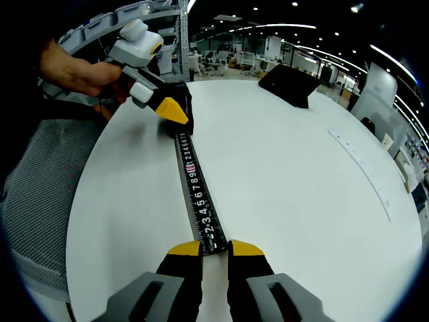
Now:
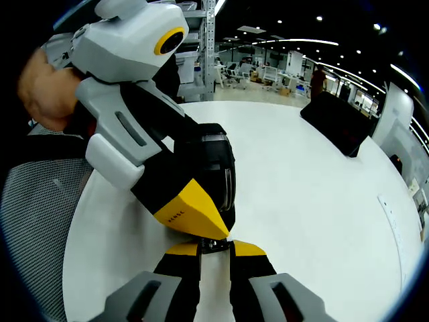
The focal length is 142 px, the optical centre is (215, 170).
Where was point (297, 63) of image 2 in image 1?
[276, 47]
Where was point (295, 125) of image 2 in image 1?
[252, 90]
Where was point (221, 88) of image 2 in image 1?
[199, 77]
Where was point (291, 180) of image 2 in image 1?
[237, 115]
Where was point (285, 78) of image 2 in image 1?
[263, 62]
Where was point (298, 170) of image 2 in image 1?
[244, 111]
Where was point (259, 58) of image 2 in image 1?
[237, 44]
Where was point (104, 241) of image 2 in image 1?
[115, 157]
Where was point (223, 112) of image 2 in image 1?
[194, 87]
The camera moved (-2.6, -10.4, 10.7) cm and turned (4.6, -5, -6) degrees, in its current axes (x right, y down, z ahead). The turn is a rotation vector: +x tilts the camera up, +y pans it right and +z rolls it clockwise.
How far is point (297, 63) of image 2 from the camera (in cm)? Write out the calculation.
Same point in image 1: (276, 47)
Lens distortion: too large to triangulate
Depth by eye ~ 338.6 cm
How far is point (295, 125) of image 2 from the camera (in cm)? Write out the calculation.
Same point in image 1: (252, 90)
Lens distortion: too large to triangulate
Depth by eye ~ 32.7 cm
